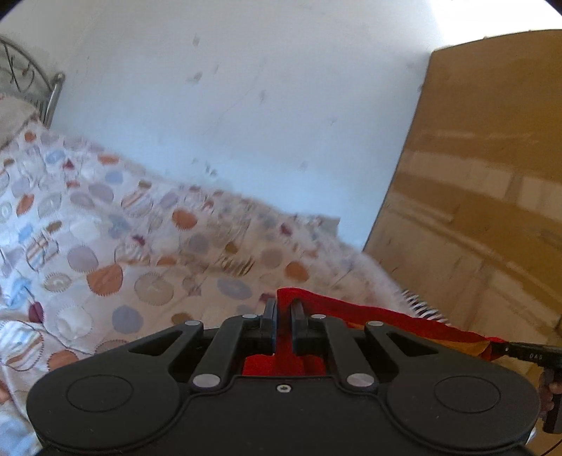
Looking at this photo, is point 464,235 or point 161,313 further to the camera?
point 464,235

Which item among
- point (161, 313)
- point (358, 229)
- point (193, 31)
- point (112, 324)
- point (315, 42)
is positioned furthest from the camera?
point (358, 229)

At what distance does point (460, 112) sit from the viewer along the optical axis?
113.5 cm

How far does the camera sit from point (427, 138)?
1.387 meters

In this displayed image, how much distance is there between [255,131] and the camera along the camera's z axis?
1398 mm

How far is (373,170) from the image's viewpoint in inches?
64.06

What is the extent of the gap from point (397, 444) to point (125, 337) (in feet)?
1.208

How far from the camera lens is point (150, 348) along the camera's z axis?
0.075 metres

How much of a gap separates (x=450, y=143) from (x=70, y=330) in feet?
5.552

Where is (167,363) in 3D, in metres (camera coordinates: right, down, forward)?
(-0.034, 0.035, 0.065)

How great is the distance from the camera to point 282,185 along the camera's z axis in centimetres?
153.6

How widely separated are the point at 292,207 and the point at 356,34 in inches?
50.12

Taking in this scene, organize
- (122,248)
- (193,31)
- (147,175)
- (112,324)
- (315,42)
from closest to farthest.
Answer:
(112,324) → (122,248) → (147,175) → (193,31) → (315,42)

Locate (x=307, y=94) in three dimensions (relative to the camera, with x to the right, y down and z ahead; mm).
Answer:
(132, -878, 1381)

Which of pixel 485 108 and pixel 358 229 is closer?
pixel 485 108

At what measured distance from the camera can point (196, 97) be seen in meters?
1.252

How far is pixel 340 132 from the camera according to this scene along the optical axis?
1.499m

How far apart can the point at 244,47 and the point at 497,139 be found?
4.735 feet

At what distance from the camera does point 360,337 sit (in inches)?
3.64

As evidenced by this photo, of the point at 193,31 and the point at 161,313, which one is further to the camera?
the point at 193,31

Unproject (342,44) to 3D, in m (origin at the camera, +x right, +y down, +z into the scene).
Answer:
(0.368, -1.269, 1.293)

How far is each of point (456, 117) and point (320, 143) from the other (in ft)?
2.823

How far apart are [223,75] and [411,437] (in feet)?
5.254
